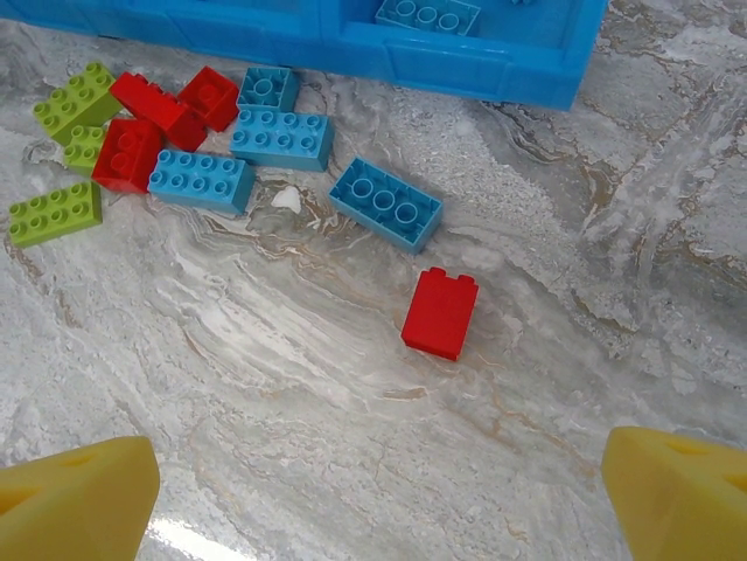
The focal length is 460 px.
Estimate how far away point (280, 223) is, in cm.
30.3
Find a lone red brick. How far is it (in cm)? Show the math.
Position in the image: (440, 313)
Edges: (428, 352), (451, 277)
Apparent size = √((451 − 428)² + (352 − 277)²) = 78 px
Physical size ≈ 4.1 cm
Distance = focal length × physical size ÷ apparent size = 460 × 4.1 ÷ 78 = 24.2 cm
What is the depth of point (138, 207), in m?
0.323
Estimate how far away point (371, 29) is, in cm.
26.7
